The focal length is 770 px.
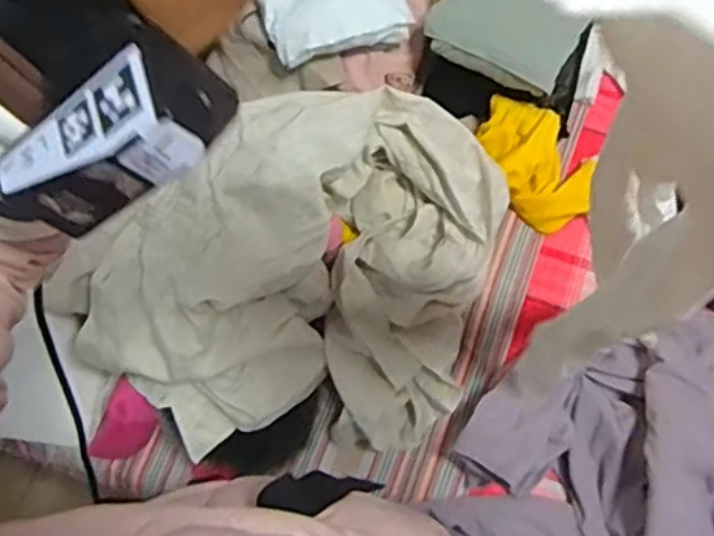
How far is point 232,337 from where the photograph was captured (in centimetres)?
82.5

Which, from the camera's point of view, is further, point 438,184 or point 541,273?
point 541,273

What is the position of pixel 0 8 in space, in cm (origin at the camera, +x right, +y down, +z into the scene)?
(-9.7, -7.1, 21.1)

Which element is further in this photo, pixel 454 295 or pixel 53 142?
pixel 454 295

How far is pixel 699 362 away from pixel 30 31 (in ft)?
2.722

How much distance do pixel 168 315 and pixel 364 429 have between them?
0.258 m

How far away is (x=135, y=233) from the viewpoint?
0.851 m

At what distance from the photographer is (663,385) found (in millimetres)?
852

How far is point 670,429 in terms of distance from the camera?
827 mm

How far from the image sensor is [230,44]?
98.9cm

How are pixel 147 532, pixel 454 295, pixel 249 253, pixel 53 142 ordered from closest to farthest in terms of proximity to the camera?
pixel 53 142 → pixel 147 532 → pixel 249 253 → pixel 454 295

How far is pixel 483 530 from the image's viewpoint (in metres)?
0.895

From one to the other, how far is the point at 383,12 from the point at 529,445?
54.2 centimetres

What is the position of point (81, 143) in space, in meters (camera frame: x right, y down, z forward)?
(-0.073, -0.033, 0.204)

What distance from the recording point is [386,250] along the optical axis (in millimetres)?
900

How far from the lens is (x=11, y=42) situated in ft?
0.704

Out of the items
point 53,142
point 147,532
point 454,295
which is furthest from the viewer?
point 454,295

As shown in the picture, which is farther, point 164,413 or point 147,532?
point 164,413

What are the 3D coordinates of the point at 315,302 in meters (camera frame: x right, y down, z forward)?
(-0.049, 0.041, 0.918)

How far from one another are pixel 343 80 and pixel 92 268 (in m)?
0.394

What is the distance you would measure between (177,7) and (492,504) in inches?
31.11

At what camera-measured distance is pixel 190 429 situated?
33.44 inches

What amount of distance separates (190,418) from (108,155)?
27.15 inches
